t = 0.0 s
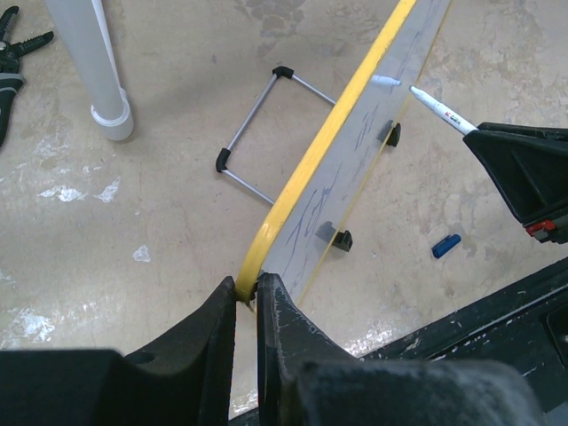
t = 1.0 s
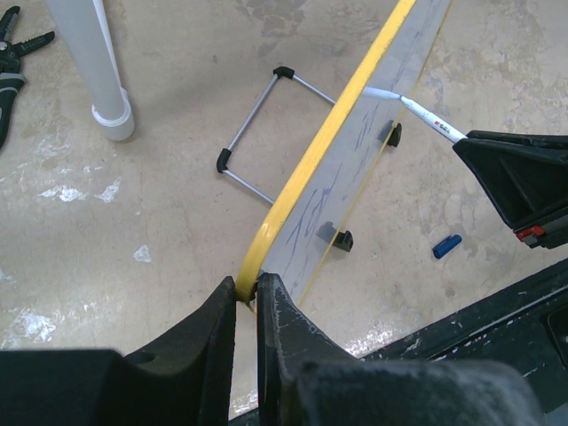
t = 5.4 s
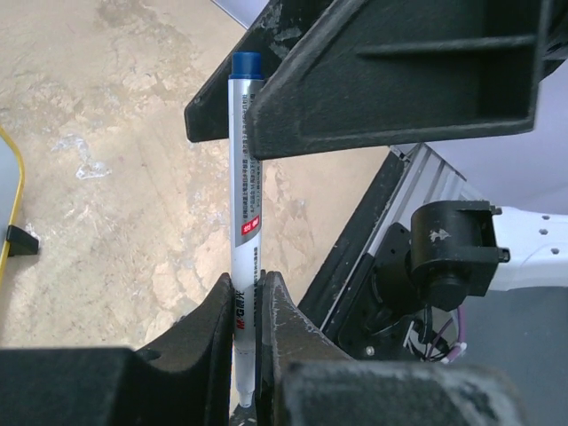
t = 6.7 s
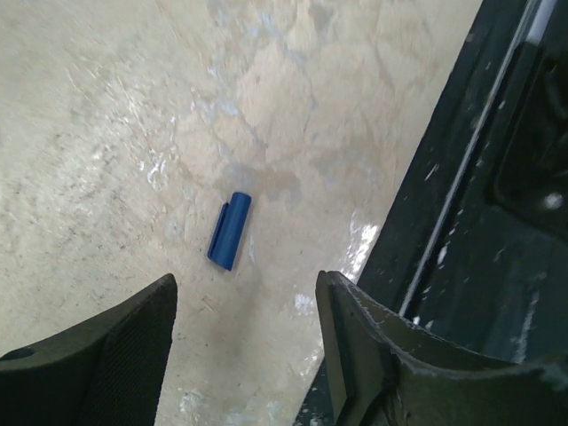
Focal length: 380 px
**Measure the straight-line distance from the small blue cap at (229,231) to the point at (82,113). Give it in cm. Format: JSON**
{"estimate_cm": 10.5}

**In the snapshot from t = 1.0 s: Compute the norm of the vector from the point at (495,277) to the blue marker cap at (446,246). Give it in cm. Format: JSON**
{"estimate_cm": 8.5}

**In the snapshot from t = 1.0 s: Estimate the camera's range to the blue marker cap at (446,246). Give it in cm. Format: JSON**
{"estimate_cm": 46.3}

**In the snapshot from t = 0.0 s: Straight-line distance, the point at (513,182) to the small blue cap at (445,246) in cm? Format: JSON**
{"estimate_cm": 18.1}

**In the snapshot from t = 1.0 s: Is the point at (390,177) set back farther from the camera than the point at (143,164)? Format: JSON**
{"estimate": true}

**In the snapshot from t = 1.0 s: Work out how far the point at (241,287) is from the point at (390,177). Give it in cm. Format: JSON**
{"estimate_cm": 37.3}

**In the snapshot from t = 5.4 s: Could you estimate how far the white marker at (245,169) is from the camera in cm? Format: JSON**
{"estimate_cm": 11.6}

